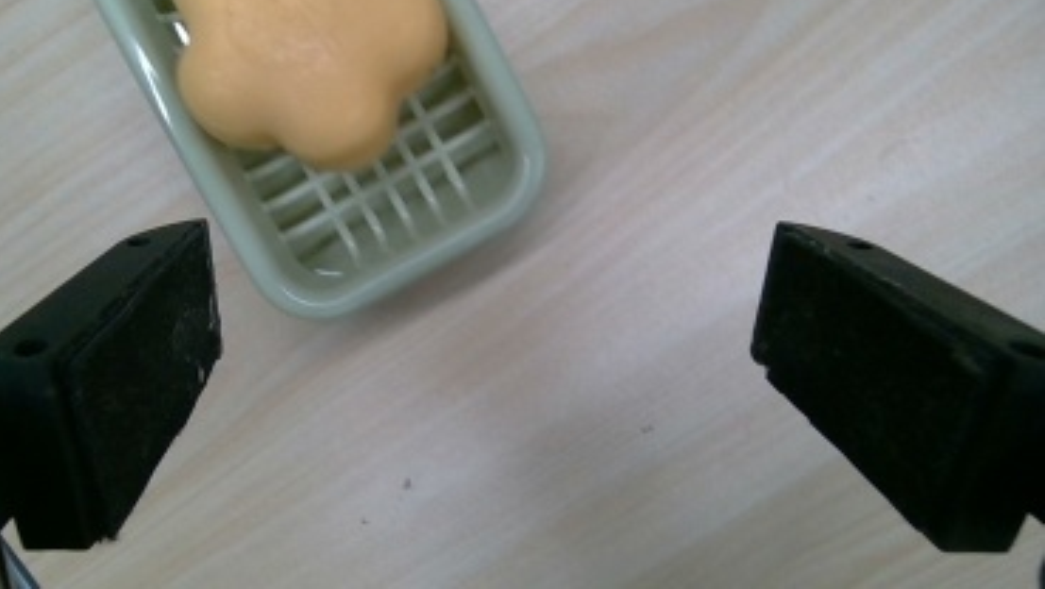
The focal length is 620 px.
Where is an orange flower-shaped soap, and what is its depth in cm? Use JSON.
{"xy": [318, 29], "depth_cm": 13.7}
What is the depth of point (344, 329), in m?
0.195
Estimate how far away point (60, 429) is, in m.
0.061
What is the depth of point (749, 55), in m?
0.181
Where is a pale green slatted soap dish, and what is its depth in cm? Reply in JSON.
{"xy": [338, 236], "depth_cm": 17.8}
